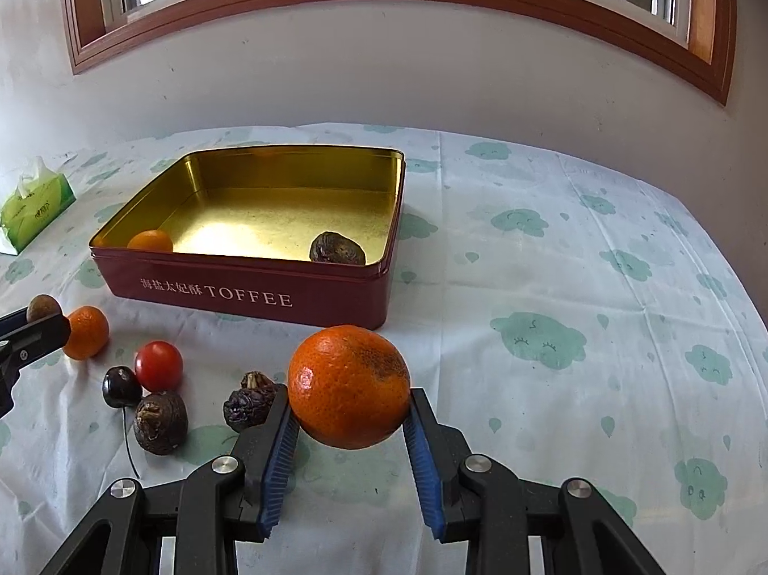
if the fingers only open to 20mm, is the orange @ <347, 378> narrow enough for them? Return a boolean.
=> False
The orange @ <347, 378> stays put; to reach it, must the dark wrinkled fruit @ <328, 248> move farther from the camera or closer to it?
=> Closer.
Which way does the orange @ <347, 378> have to go in the picture to reach the dark wrinkled fruit @ <328, 248>? Up or down?
=> Up.
